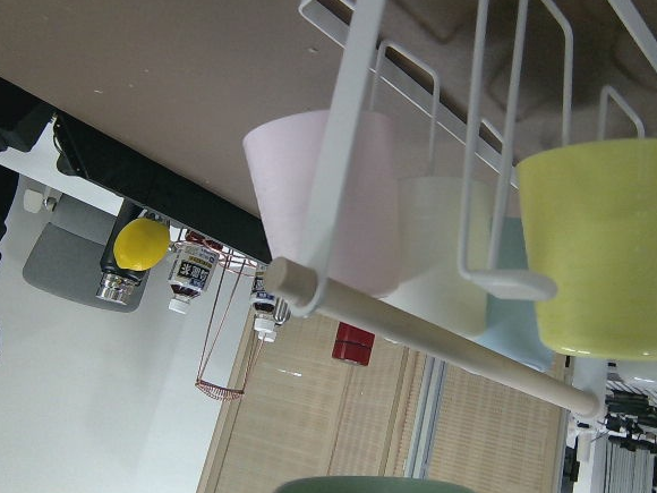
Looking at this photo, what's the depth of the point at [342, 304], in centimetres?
18.8 centimetres.

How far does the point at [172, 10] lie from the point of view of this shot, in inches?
12.9 inches.

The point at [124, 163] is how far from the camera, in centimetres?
55.1 centimetres.

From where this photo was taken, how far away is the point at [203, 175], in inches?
22.5 inches.

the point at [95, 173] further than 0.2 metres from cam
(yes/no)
Yes.

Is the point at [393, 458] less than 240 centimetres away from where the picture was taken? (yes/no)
Yes.

